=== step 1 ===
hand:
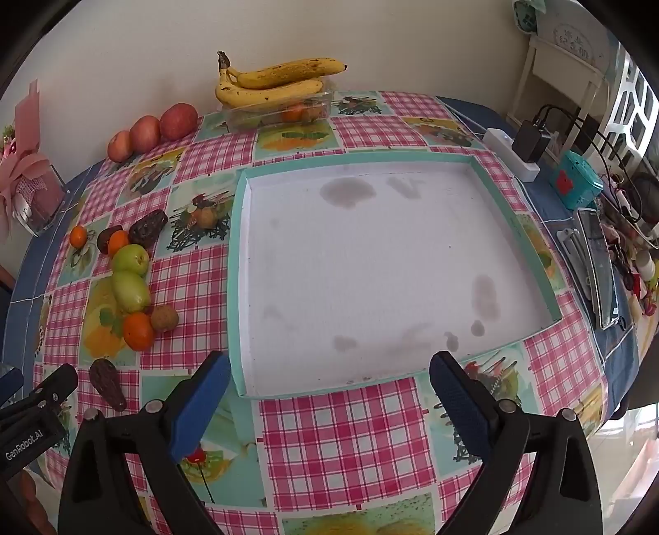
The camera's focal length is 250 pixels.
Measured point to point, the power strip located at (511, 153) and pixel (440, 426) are 41.2 centimetres apart.
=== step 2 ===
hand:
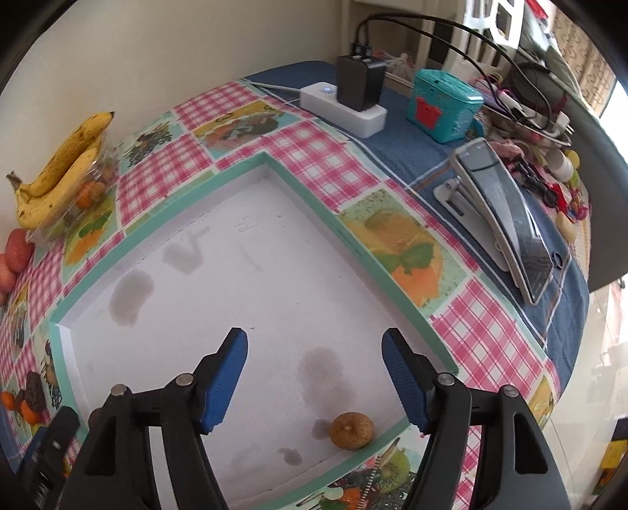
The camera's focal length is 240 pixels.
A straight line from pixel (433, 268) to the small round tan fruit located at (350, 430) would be 14.0 centimetres long.
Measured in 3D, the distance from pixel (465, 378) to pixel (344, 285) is 12.3 centimetres.
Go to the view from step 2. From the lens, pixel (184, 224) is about 19.6 centimetres away.
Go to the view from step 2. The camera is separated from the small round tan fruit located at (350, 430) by 11.7 centimetres.
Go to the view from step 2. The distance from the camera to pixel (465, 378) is 14.4 centimetres.
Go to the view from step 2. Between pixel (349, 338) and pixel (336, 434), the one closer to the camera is pixel (336, 434).
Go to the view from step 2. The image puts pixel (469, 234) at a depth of 19.8 centimetres.
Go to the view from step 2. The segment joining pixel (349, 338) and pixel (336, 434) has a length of 6.6 centimetres.
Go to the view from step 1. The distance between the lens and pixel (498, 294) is 20.9 centimetres.
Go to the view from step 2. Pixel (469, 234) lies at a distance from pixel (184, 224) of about 27.1 centimetres.
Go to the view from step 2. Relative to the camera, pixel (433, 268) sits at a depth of 18.4 centimetres.
